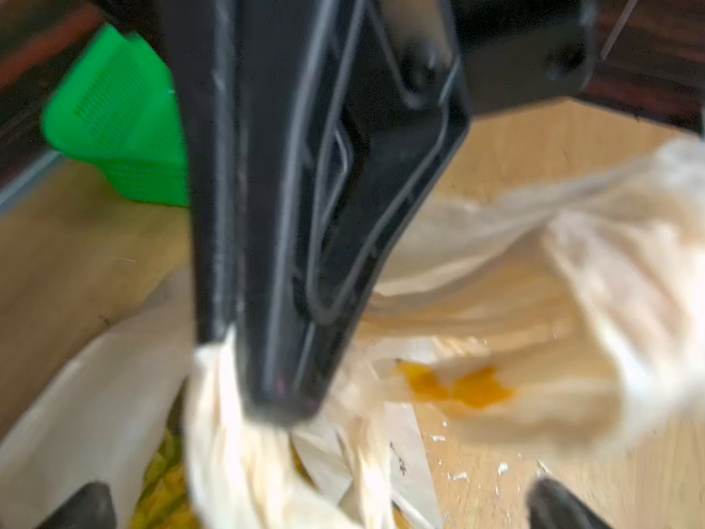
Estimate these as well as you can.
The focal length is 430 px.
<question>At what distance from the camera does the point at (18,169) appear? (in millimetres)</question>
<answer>474 mm.</answer>
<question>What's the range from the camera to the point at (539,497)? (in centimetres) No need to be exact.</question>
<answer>10 cm.</answer>
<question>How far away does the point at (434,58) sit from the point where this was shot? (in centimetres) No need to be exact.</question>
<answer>9 cm.</answer>
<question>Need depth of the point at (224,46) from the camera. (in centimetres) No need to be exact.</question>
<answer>6 cm.</answer>
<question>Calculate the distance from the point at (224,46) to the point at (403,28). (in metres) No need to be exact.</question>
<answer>0.04 m.</answer>
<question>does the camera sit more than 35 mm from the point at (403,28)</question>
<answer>Yes.</answer>
